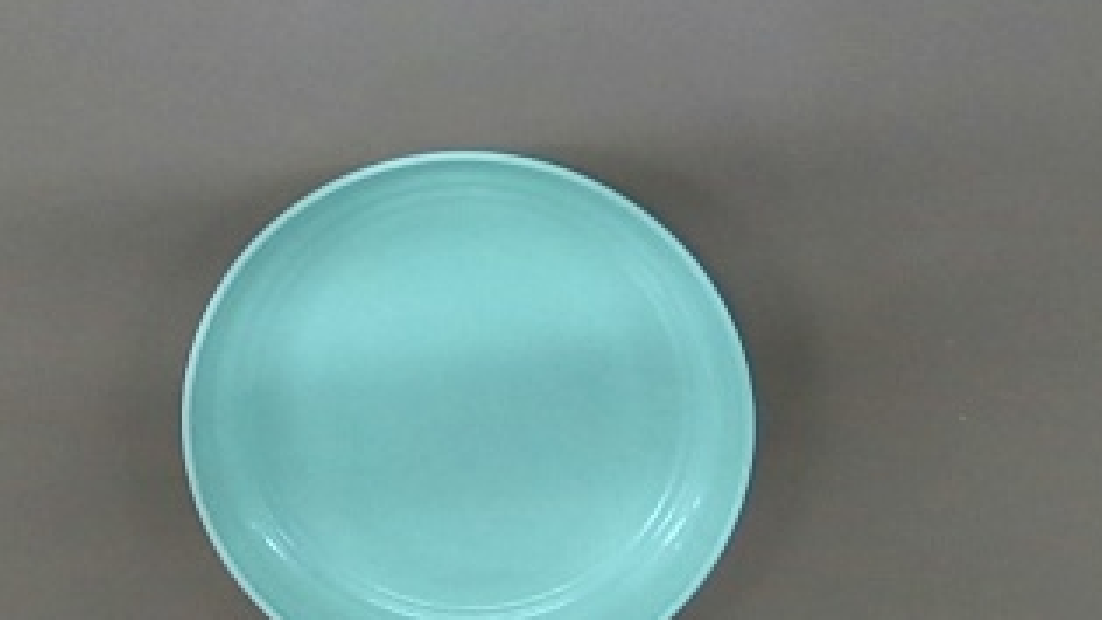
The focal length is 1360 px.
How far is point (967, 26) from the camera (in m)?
0.466
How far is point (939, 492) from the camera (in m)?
0.492
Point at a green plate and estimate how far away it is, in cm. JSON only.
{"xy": [470, 390], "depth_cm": 48.7}
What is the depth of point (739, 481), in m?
0.464
